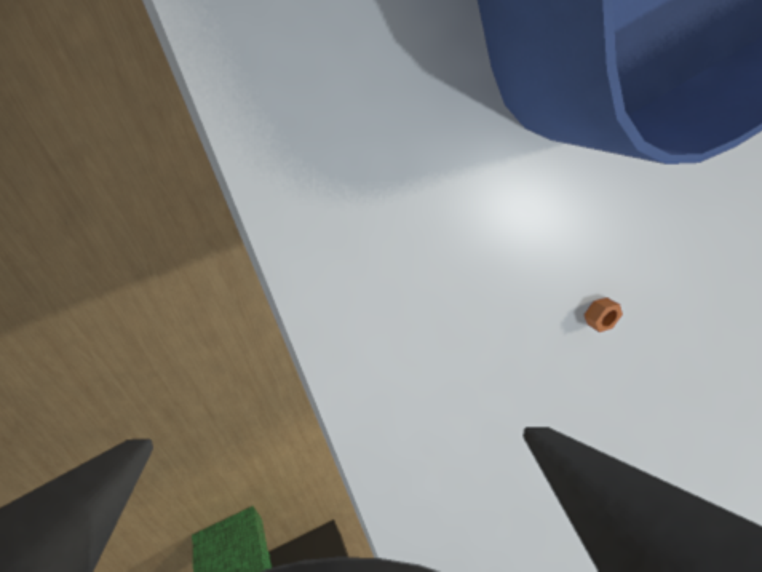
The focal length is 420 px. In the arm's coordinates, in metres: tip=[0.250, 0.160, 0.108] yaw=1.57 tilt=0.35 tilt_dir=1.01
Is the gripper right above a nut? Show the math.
Nut: pixel (599, 310)
Spot straight below the gripper: (297, 341)
Error right in the picture ≈ 0.129 m
Error up in the picture ≈ -0.012 m, after correcting for the viewing angle (in raw pixels, the point is above the landing spot)
Picture right, in the arm's axes = (cos(yaw), sin(yaw)) = (cos(1.57), sin(1.57)) = (0.001, 1.000)
Picture up, in the arm's axes = (-sin(yaw), cos(yaw)) = (-1.000, 0.001)
Move = error right × picture right + error up × picture up = 0.129 × (0.001, 1.000) + (-0.012) × (-1.000, 0.001) = (0.012, 0.129) m
Goal = tip + move = (0.250, 0.160) + (0.012, 0.129) = (0.262, 0.289) m
Length of the move = √(0.012² + 0.129²) = 0.130 m
Lined up (within 0.02 m)? 0.130 ≥ 0.02, so no
